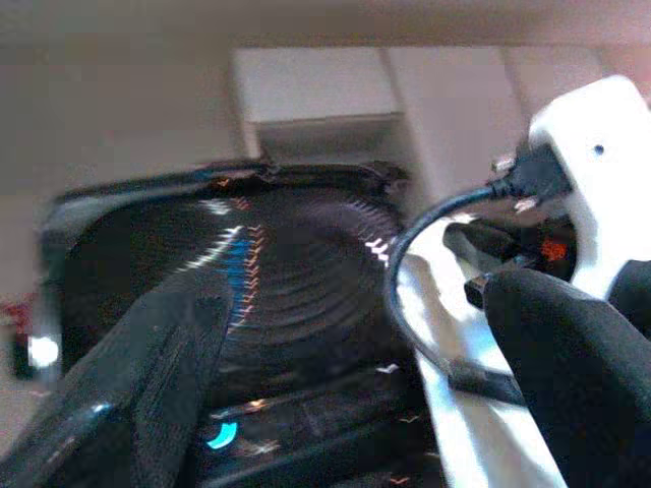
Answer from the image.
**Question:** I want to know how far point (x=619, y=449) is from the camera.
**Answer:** 2.5in

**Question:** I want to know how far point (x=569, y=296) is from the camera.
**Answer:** 3.0in

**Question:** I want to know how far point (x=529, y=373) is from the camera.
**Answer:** 3.4in

